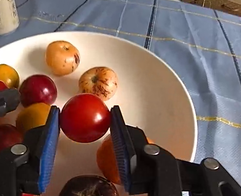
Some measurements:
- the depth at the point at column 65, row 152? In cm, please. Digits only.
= 17
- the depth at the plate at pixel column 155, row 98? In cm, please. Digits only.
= 22
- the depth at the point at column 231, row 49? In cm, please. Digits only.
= 33
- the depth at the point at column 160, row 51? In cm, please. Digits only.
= 31
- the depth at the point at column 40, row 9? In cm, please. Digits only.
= 39
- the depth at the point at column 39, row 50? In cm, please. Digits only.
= 25
